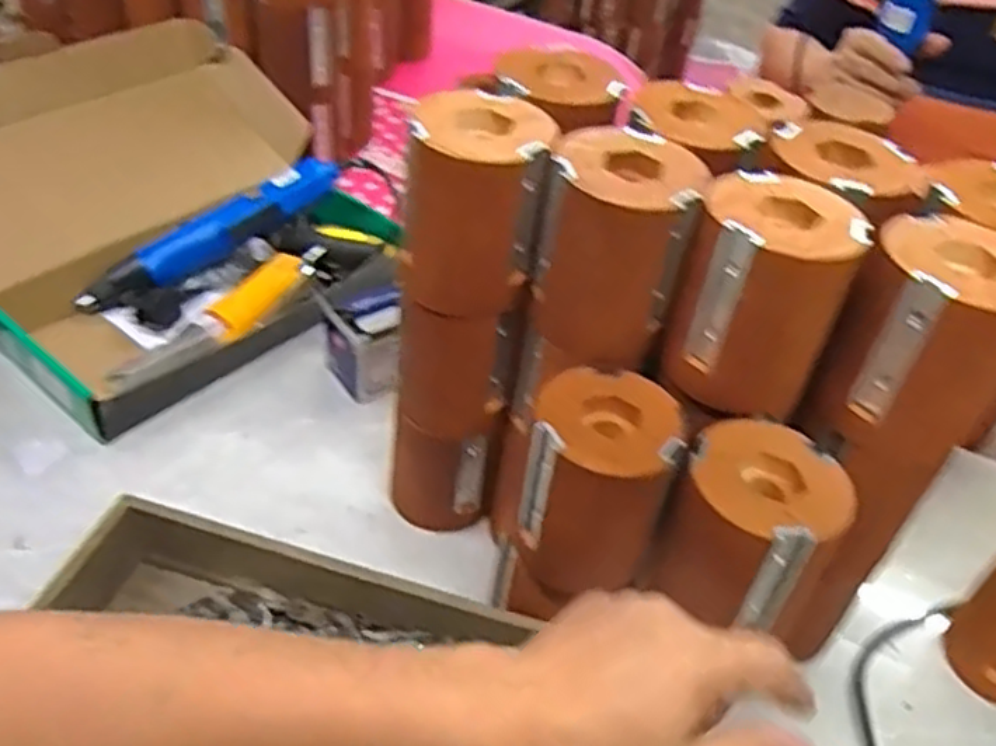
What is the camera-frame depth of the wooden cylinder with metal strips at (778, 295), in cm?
45.8
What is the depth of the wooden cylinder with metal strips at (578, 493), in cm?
48.0
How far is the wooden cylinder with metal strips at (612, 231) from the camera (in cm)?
48.3
